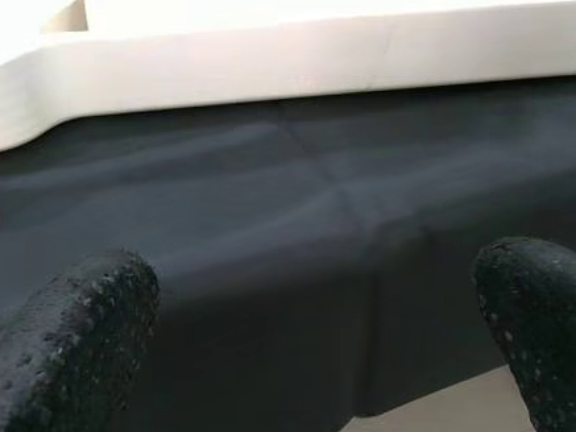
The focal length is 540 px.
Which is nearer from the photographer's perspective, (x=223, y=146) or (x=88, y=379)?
(x=88, y=379)

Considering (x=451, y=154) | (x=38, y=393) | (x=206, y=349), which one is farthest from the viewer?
(x=451, y=154)

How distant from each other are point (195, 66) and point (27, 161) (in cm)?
7.2

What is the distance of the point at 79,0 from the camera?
213 mm

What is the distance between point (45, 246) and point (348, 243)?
3.77 inches

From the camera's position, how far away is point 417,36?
21.4 cm

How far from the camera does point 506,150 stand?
0.679ft

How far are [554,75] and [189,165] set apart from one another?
0.173m

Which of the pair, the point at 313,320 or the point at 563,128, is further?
the point at 563,128

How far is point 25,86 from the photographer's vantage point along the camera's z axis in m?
0.192

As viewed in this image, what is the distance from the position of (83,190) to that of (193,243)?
4.8cm

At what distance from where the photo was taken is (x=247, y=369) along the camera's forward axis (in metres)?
0.177

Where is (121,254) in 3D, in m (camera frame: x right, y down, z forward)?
(-0.028, 0.007, 0.092)

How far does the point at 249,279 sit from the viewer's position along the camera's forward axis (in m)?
0.165

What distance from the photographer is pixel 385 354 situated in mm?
194

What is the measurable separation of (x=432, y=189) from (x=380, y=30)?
0.067 meters

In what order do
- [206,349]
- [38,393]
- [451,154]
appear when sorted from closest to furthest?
[38,393], [206,349], [451,154]

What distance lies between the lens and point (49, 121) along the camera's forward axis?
8.13 inches

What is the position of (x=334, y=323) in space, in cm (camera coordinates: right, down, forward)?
(1.5, 3.6, 17.9)

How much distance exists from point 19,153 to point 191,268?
90 millimetres

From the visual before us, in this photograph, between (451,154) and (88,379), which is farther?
(451,154)

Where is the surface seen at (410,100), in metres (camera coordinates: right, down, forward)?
(0.052, -0.049, 0.230)

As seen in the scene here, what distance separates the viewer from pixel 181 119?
0.714 feet
